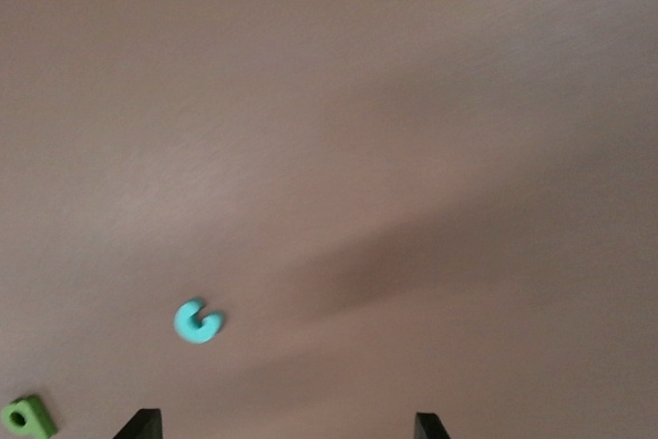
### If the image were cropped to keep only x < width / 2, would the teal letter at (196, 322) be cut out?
no

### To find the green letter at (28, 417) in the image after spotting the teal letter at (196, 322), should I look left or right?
left

